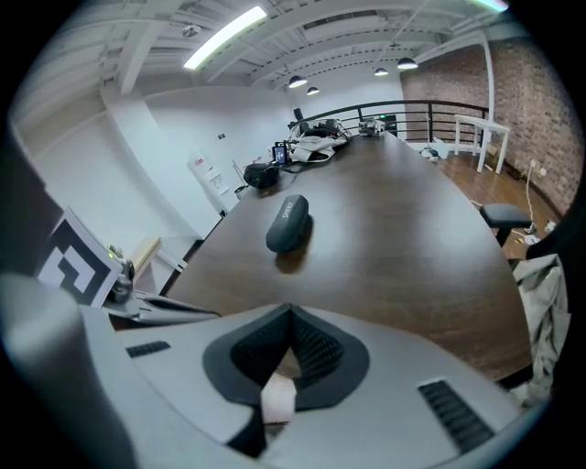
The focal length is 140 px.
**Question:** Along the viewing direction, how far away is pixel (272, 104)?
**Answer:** approx. 360.7cm

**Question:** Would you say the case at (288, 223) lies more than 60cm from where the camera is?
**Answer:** nope

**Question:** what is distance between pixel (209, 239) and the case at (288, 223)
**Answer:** approx. 36.1cm

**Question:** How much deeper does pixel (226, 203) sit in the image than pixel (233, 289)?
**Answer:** approx. 207.8cm

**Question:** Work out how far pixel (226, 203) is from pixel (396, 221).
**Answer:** approx. 256.6cm

